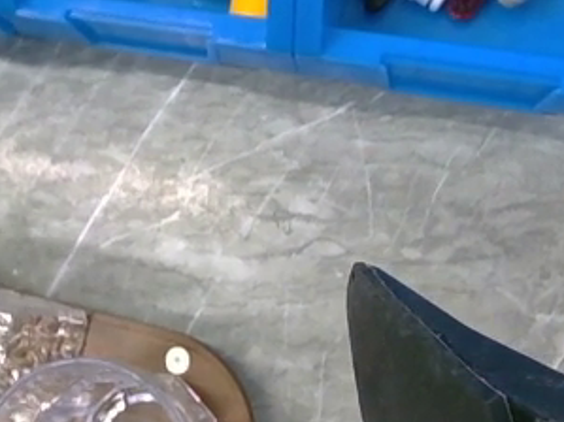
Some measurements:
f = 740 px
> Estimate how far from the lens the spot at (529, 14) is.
38.0 centimetres
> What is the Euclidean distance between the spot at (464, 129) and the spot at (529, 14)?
6.6 centimetres
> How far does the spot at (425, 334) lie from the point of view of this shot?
10.6 centimetres
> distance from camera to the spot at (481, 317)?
36.4 centimetres
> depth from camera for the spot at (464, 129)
37.8 centimetres
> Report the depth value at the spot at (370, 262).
37.2 centimetres
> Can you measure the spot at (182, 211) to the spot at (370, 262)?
9.9 centimetres
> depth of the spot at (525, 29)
37.9 centimetres
